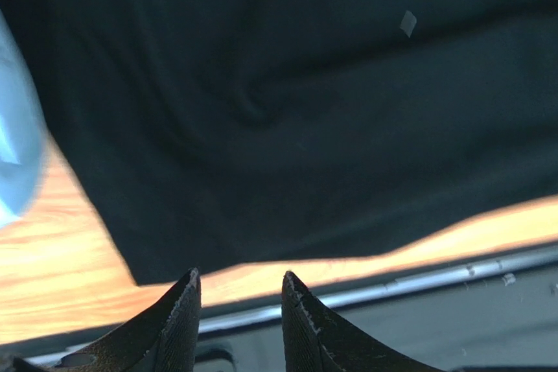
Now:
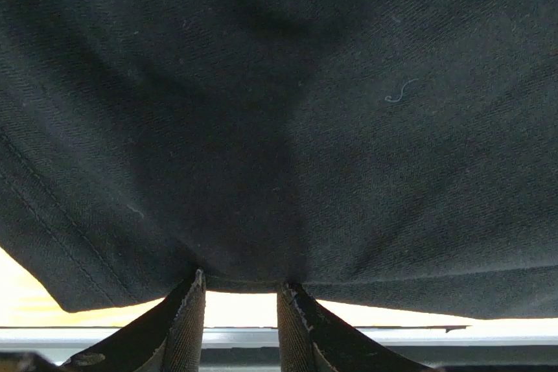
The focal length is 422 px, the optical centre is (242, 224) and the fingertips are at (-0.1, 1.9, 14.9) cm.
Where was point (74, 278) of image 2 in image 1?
[147, 266]
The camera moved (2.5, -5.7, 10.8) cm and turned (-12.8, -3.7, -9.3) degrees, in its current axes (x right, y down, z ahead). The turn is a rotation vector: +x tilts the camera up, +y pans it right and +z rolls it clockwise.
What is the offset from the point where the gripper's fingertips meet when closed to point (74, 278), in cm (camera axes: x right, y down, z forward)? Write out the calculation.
Match in image 1: (147, 266)
Lens distortion: small
With the camera's turn undone = (147, 266) rotated by (12.8, 3.7, 9.3) degrees = (177, 158)
Parallax in y = 158 - 278 = -120 px
Pixels from centre = 158 - 224 = -66 px
Depth = (focal length * move down - pixels from centre * move ahead) / parallax = (422 * (-5.7) - (-66) * 10.8) / (-120) = (-2405.4 - (-712.8)) / (-120) = -1692.6 / (-120) = 14.1 cm
Right of the camera = (x - centre x) * depth / focal length = (74 - 242) * 14.1 / 422 = -5.6 cm
Down from the camera = (y - centre y) * depth / focal length = (278 - 224) * 14.1 / 422 = 1.8 cm
From the fingertips = (right, down, depth) - fingertips = (-5.6, 1.8, 14.1) - (-0.1, 1.9, 14.9) = (-5.5, -0.1, -0.8) cm
If I closed now, would that point be between the fingertips? no
